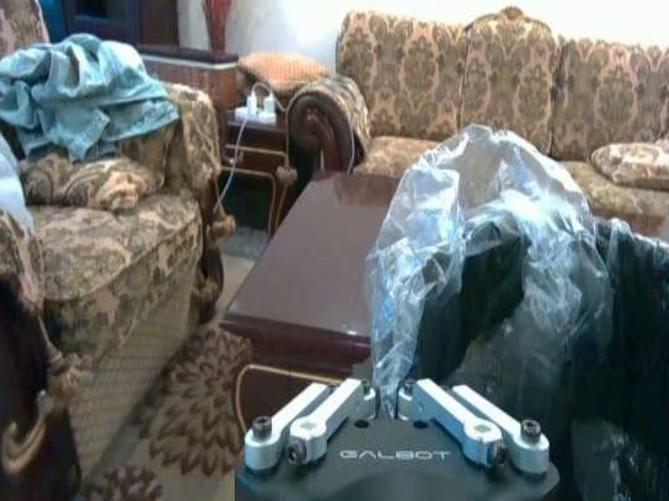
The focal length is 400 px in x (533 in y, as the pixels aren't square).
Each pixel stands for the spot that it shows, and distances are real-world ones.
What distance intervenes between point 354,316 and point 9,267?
612mm

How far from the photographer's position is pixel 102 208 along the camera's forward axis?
1.191 m

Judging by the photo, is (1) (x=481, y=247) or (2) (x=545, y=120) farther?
(2) (x=545, y=120)

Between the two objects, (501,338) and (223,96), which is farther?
(223,96)

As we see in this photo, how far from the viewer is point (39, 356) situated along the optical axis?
0.840 metres

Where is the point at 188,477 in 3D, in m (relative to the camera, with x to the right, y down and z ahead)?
(-0.402, 0.472, 1.137)

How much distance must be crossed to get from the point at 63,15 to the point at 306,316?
2.505 meters

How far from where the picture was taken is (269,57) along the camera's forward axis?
2.333 meters

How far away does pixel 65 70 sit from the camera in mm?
1223

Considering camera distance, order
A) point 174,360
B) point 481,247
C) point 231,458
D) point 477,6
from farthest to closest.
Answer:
1. point 477,6
2. point 174,360
3. point 231,458
4. point 481,247

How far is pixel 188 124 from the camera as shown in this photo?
1.393 metres

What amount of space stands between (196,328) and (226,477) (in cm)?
58.8

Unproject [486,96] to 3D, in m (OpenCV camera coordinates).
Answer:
(0.885, -0.675, 2.249)

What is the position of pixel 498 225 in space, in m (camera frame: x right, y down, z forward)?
(0.086, -0.010, 0.203)

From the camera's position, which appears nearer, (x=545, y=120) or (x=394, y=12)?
(x=545, y=120)

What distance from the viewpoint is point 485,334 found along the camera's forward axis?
0.207 m

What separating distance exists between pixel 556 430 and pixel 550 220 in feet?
0.280

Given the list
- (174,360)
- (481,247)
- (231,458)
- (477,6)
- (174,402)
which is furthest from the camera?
(477,6)

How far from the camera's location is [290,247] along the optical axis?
97.7 cm

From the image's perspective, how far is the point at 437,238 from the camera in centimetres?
19.0

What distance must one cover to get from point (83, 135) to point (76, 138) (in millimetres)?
17

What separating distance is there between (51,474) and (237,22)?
2.307m

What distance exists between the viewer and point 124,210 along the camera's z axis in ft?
3.922
